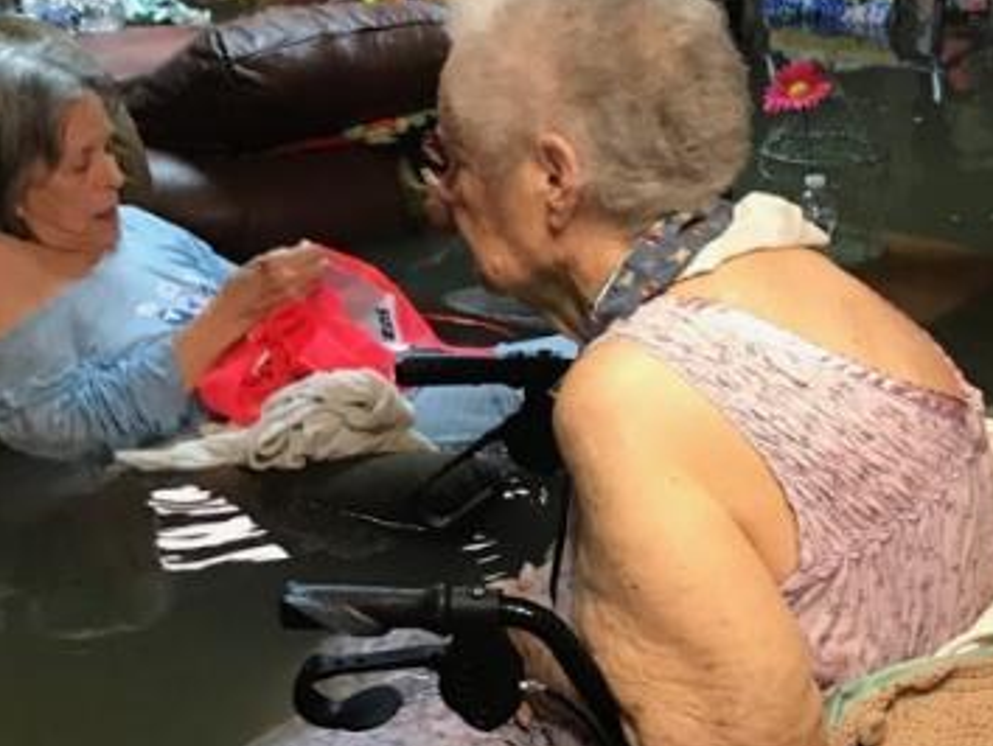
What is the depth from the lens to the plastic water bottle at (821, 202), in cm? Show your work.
Edges: (816, 171), (833, 241)
True size parallel to the image plane: about 13.9 cm
Size in the image = sqrt((833 - 816)^2 + (241 - 171)^2) = 72 px
Focal length: about 1810 px
Depth = focal length * true size / size in the image = 1810 * 13.9 / 72 = 349.4 cm
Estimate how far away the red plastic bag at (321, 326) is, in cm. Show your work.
Edges: (371, 265), (218, 422)
True size parallel to the image plane: about 29.6 cm
Size in the image = sqrt((371 - 218)^2 + (422 - 265)^2) = 219 px
Depth = focal length * true size / size in the image = 1810 * 29.6 / 219 = 244.6 cm
